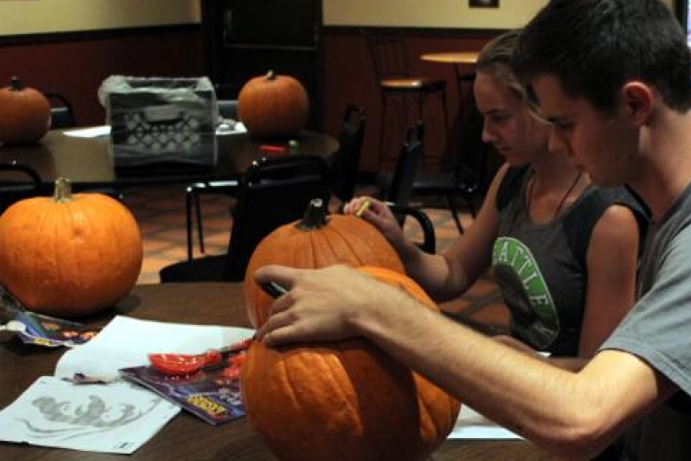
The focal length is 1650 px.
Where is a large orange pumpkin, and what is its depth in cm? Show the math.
Pixel: (346, 408)
Opposite edges: (243, 397), (454, 419)
Apparent size = √((454 - 243)² + (419 - 397)²) = 212 px
Actual size ≈ 28.2 cm
Distance = focal length × actual size / apparent size = 1650 × 28.2 / 212 = 219.5 cm
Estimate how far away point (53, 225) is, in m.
2.745
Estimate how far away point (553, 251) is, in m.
2.753
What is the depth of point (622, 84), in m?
2.166
